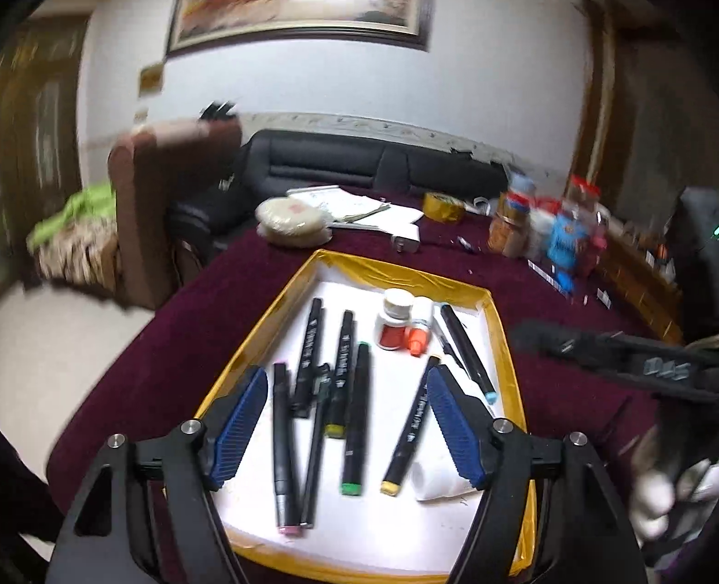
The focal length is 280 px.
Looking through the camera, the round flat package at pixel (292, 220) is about 0.398 m away.
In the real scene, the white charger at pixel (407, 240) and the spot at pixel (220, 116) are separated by 1.655 m, point to point.
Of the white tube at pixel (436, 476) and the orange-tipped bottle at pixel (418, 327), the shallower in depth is the white tube.
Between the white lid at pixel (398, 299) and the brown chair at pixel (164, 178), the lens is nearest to the white lid.
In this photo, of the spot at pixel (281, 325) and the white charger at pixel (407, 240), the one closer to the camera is the spot at pixel (281, 325).
